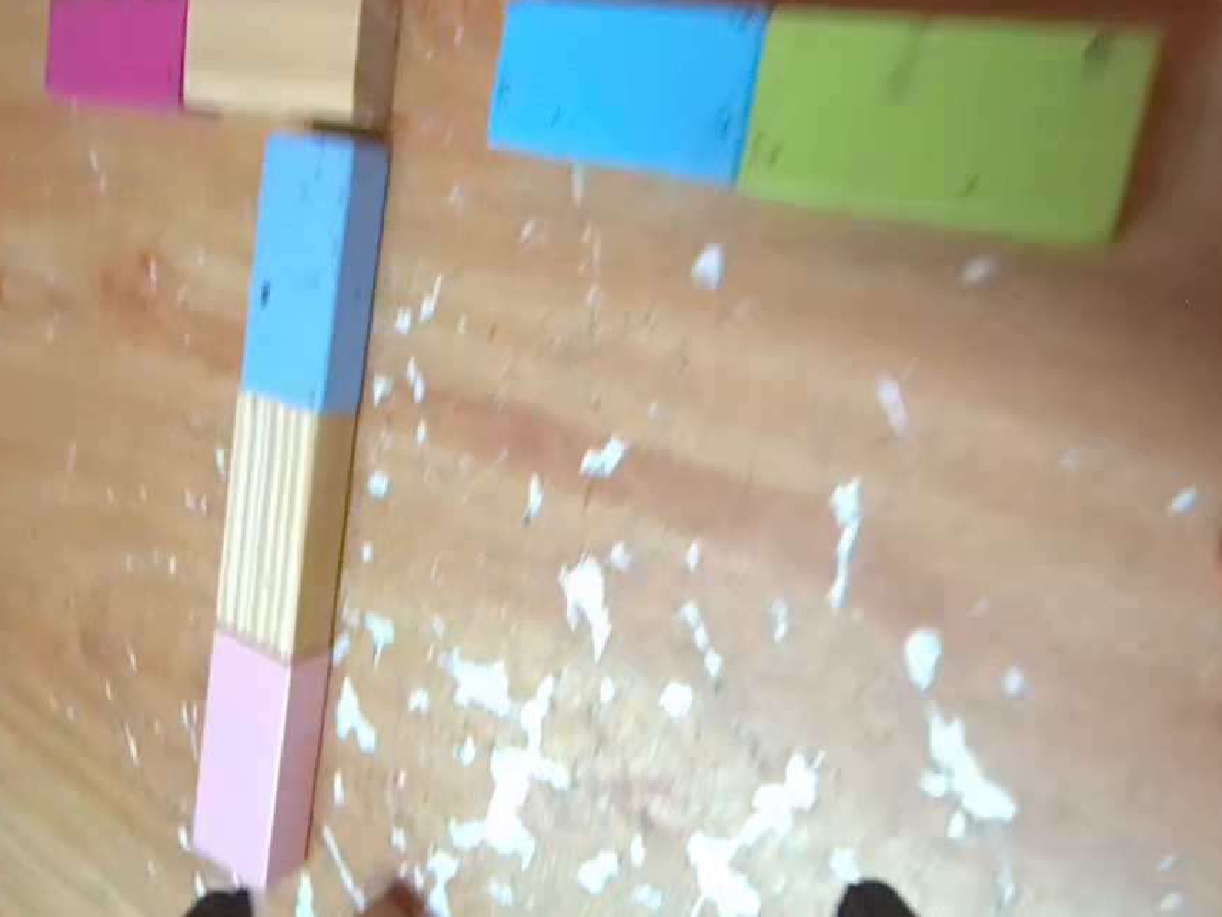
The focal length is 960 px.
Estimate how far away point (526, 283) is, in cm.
22.0
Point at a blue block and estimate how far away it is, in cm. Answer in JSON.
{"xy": [630, 77], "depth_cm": 18.9}
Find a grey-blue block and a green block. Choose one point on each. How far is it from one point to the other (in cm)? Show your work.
Grey-blue block: at (326, 173), depth ≈ 23.0 cm
Green block: at (925, 119), depth ≈ 16.0 cm
Difference across the image ≈ 11.7 cm
Depth difference = 23.0 − 16.0 = 7.0 cm
Total distance = √(difference across the image² + depth difference²) = √(11.7² + 7.0²) = 13.6 cm
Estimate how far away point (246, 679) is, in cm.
25.1
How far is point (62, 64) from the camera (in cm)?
28.0
